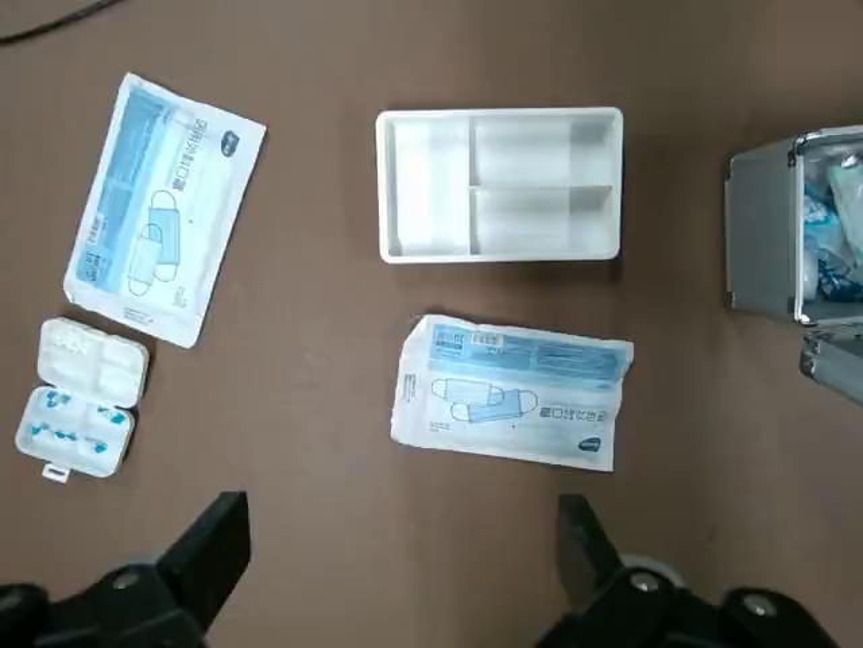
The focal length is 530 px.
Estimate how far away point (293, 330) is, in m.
0.56
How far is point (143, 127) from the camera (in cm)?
52.5
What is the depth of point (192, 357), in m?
0.56
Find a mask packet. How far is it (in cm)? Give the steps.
Pixel: (178, 158)
Opposite edges: (122, 322), (195, 102)
Apparent span = √((195 − 122)² + (322 − 102)²) = 232 px
Real span ≈ 24.1 cm
Depth = focal length × real span ÷ apparent span = 530 × 24.1 ÷ 232 = 55.1 cm
